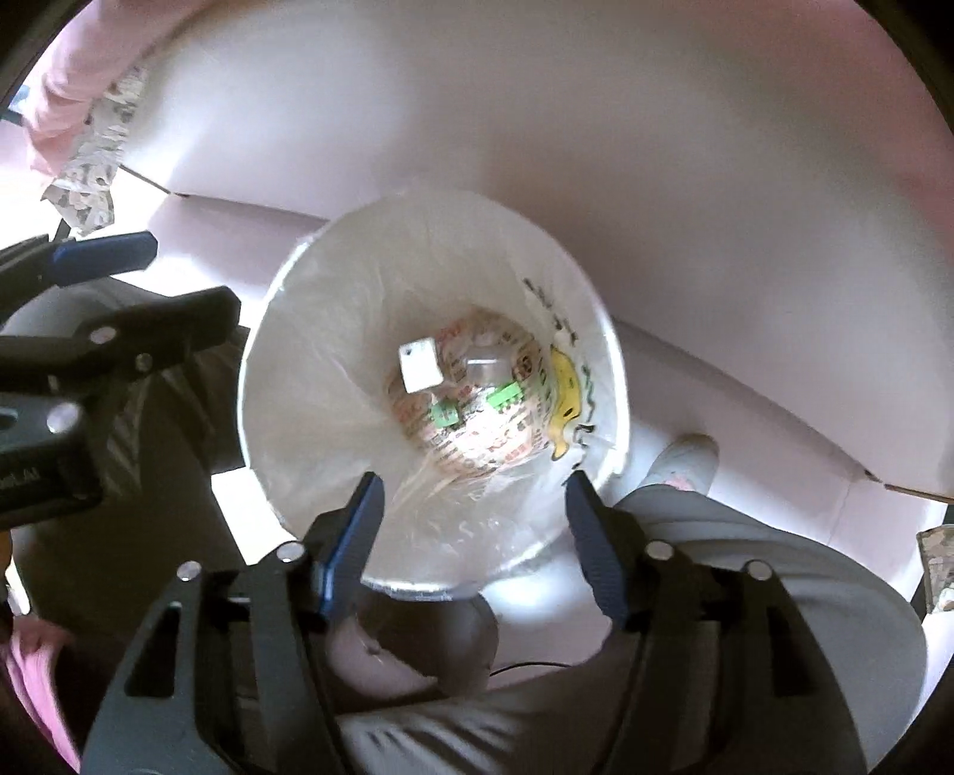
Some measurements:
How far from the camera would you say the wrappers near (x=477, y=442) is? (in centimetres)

Maybe 46.2 centimetres.

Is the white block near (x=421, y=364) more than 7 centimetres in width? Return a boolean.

false

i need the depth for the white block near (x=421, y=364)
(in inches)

The camera is 14.2 inches from the white block near (x=421, y=364).

